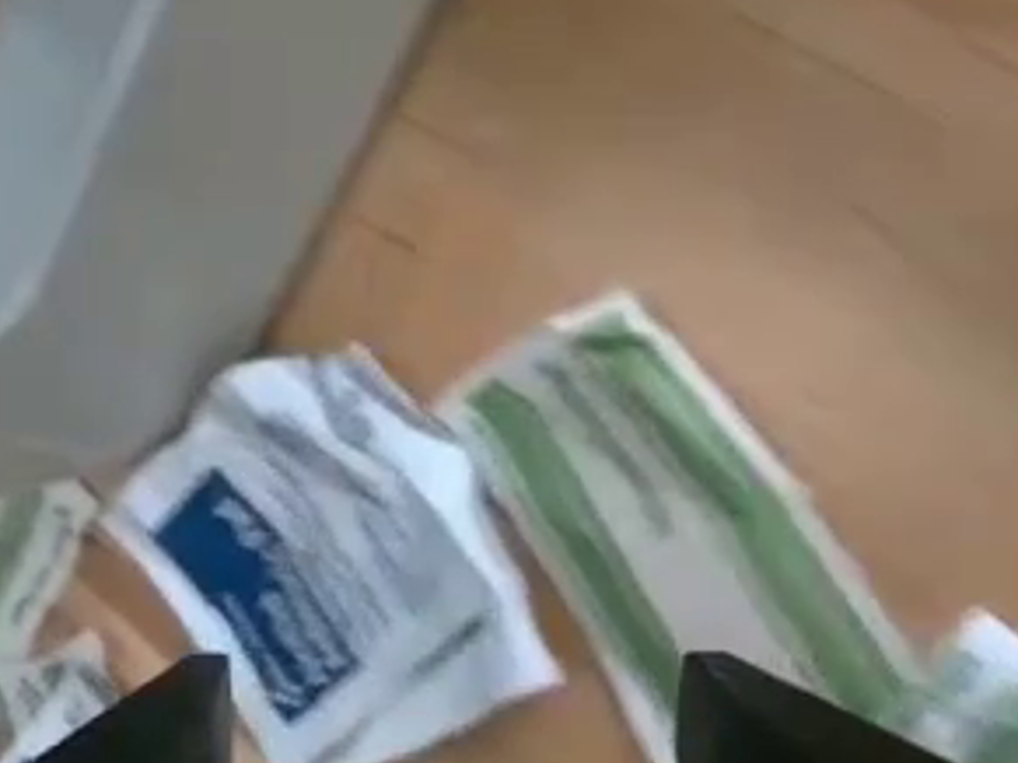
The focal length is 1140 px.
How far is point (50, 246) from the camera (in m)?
0.128
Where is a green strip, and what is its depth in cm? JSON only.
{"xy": [676, 537], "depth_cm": 14.0}
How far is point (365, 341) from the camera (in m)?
0.164
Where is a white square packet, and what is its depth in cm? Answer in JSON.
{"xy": [341, 572], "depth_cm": 16.8}
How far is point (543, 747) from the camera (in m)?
0.152
